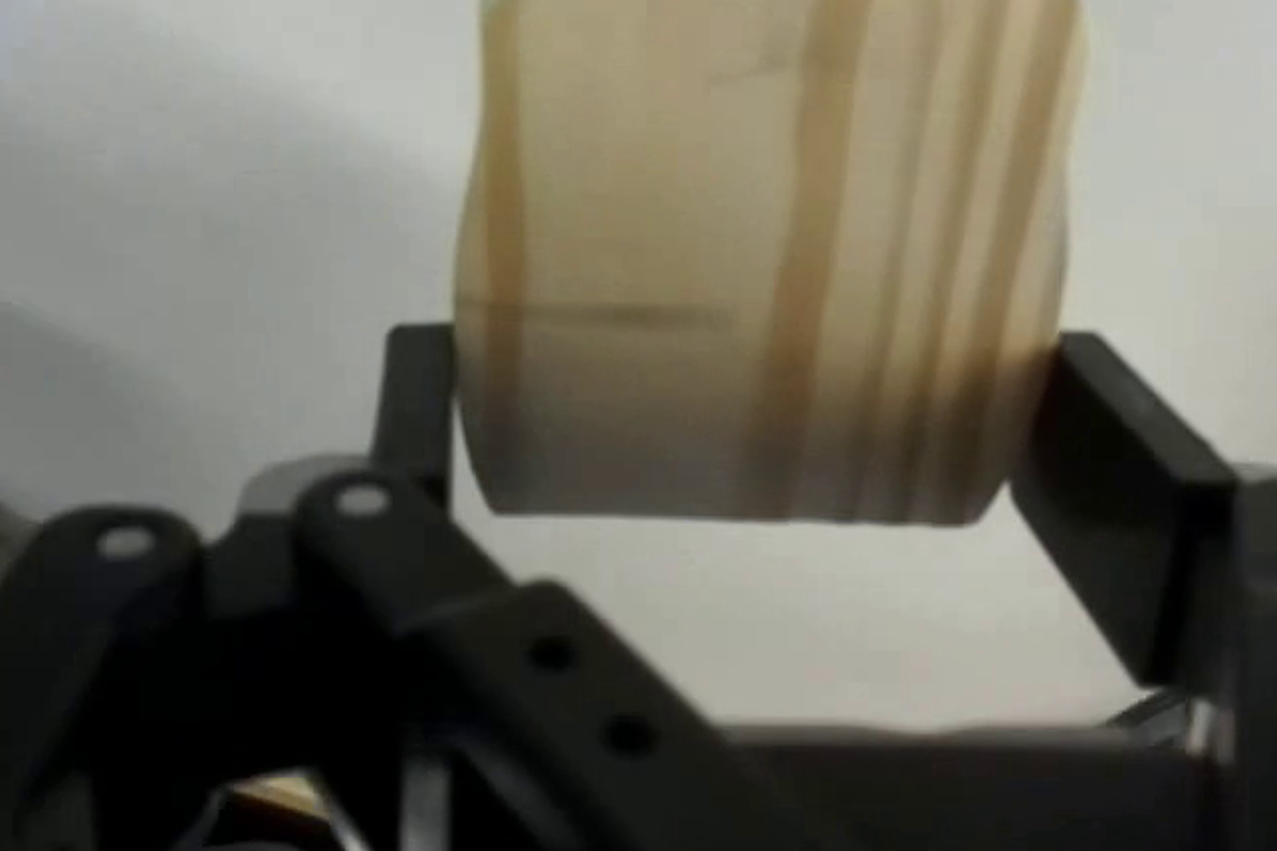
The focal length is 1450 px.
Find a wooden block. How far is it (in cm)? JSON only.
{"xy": [760, 246], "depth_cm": 14.4}
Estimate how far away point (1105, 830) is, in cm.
8.8
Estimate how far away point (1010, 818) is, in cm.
8.9
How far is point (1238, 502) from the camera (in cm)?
12.3
